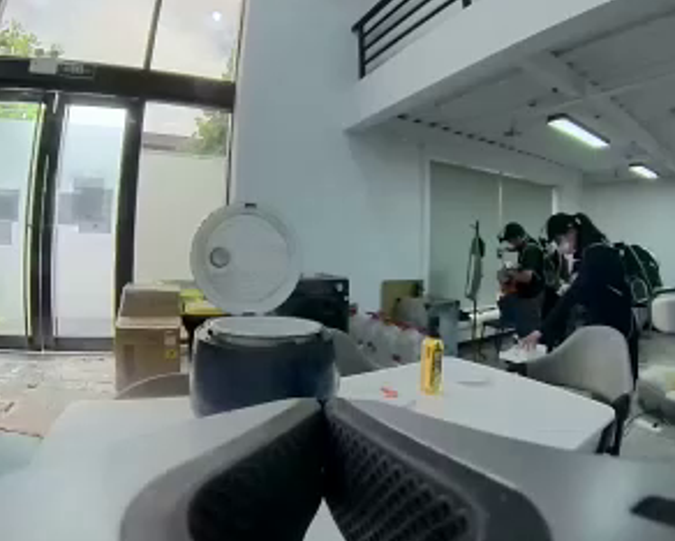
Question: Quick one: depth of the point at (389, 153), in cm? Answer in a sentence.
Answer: Measured from the camera, the point at (389, 153) is 449.4 cm away.

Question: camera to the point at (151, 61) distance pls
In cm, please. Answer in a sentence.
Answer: Measured from the camera, the point at (151, 61) is 330.8 cm away.

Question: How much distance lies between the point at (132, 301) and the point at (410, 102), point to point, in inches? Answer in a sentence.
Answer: The vector from the point at (132, 301) to the point at (410, 102) has a length of 128.0 in.

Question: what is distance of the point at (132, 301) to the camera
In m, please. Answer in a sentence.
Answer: The estimated depth of the point at (132, 301) from the camera is 2.939 m.

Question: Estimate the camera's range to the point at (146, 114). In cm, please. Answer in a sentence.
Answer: Seen from the camera, the point at (146, 114) lies at a depth of 338.1 cm.

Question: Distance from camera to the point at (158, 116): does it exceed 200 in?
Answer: No.

